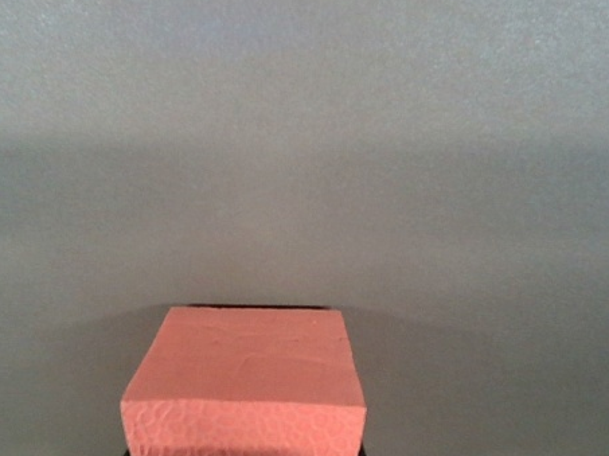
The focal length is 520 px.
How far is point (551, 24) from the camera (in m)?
0.156
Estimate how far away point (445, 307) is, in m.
0.187
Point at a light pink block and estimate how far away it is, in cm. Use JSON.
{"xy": [242, 401], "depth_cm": 12.5}
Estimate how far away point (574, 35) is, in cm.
15.7
